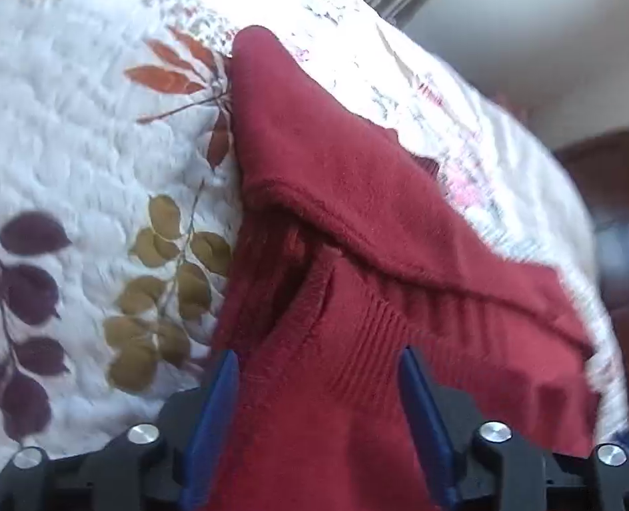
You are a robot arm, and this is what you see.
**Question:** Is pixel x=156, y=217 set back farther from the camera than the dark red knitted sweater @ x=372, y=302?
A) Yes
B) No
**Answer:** B

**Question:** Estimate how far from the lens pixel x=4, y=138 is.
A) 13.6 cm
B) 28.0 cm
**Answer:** A

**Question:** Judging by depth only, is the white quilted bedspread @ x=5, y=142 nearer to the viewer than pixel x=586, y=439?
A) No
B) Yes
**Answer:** B

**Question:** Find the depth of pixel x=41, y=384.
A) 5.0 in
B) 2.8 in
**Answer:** A

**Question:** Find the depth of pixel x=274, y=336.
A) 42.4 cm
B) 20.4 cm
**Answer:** B

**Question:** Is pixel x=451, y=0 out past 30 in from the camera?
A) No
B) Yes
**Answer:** B

